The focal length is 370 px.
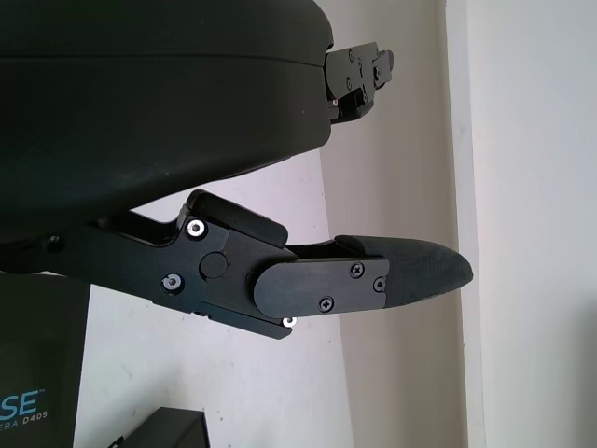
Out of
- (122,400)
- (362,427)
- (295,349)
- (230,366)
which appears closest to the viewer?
(122,400)

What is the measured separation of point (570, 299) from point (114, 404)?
555 millimetres

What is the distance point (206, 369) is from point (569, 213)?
482 mm

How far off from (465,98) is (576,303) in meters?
0.315

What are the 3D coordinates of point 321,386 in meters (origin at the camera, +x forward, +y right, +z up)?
(0.518, 0.033, -0.237)

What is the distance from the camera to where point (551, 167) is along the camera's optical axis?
46.8cm

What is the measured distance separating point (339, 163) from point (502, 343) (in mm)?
359

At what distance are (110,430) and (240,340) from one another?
145mm

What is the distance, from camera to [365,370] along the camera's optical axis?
2.039ft

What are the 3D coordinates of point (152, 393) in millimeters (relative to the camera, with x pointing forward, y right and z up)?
(214, -86, -102)

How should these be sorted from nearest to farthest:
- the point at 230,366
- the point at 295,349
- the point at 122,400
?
the point at 122,400
the point at 230,366
the point at 295,349

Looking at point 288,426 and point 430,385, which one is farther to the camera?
point 430,385

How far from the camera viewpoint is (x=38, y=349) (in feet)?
0.346

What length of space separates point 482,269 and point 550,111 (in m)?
0.224

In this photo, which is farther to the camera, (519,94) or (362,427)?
(362,427)

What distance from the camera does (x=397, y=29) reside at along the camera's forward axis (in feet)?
1.603

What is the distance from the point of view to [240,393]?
31.4cm

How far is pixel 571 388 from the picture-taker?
516 mm

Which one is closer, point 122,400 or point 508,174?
point 122,400

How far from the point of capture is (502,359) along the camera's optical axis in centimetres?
53.8

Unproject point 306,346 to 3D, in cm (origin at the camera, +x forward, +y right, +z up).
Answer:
(47.2, 1.1, -16.3)

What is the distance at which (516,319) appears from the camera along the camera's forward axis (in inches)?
20.45

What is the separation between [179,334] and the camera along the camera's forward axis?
244mm
